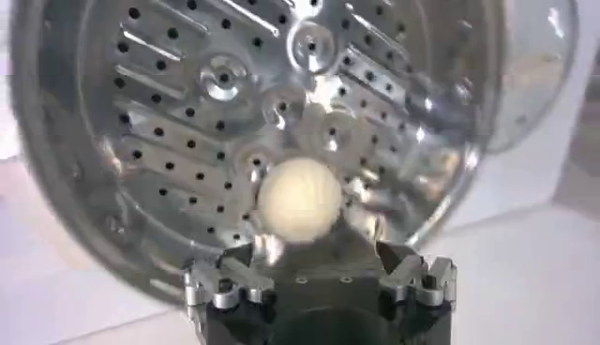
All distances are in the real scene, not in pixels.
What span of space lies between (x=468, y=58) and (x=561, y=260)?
0.431 metres

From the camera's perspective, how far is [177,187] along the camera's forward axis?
0.249 m

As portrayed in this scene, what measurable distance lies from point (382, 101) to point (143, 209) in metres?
0.221

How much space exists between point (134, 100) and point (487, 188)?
585 mm

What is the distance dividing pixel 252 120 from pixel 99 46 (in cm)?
11.0

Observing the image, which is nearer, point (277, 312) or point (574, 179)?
point (277, 312)

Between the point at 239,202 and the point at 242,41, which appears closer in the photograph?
the point at 242,41

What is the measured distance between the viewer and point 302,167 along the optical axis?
9.74 inches

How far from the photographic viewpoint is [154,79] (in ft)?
0.698

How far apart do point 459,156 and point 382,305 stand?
0.168 m

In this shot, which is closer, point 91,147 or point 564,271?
point 91,147

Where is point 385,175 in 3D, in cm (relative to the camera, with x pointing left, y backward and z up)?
(-8.1, -29.8, 0.1)

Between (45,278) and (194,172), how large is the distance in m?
0.299

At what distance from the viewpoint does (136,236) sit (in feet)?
0.682

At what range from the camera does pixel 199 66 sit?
0.218m

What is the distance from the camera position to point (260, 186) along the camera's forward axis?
0.265m

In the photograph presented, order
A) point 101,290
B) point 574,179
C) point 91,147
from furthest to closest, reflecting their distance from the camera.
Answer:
point 574,179, point 101,290, point 91,147

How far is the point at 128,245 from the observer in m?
0.192

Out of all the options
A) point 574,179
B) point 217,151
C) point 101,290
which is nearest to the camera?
point 217,151

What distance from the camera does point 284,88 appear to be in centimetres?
24.2

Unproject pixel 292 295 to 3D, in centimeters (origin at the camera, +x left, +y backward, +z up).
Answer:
(0.4, -12.3, -4.8)

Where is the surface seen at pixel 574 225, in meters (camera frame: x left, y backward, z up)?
(-0.494, -0.548, -0.088)

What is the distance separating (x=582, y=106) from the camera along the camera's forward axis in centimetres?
57.8
